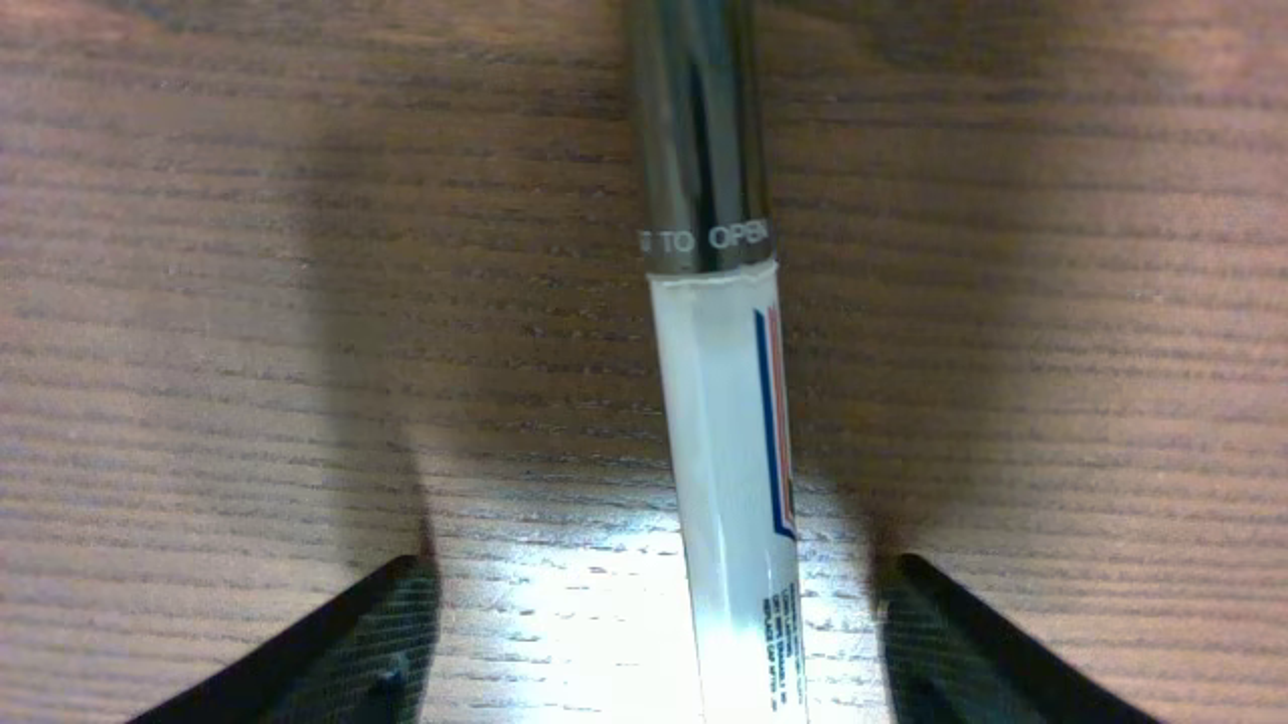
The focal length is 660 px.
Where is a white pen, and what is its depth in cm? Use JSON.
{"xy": [709, 232], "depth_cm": 7.0}
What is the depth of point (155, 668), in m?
0.10
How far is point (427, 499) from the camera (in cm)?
9.4
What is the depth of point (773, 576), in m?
0.08
